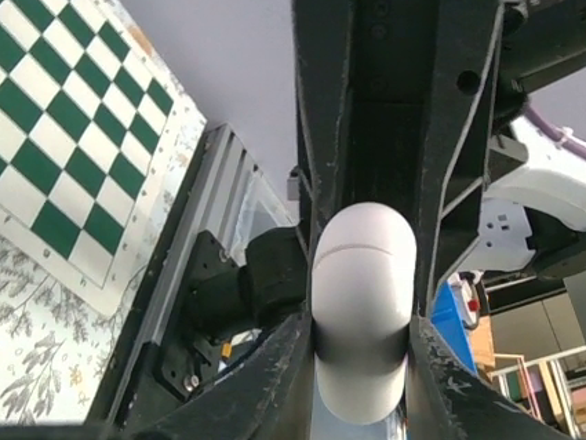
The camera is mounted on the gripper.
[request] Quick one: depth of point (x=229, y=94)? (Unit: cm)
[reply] About 80.1 centimeters.
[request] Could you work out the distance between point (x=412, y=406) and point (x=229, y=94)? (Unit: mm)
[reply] About 724 millimeters.
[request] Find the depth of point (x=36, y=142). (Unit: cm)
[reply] About 50.5 centimeters.
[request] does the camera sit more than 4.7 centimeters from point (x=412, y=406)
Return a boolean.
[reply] True
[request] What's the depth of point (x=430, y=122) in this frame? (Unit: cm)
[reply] About 18.2 centimeters.
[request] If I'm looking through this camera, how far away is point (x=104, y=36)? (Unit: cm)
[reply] About 65.0 centimeters.
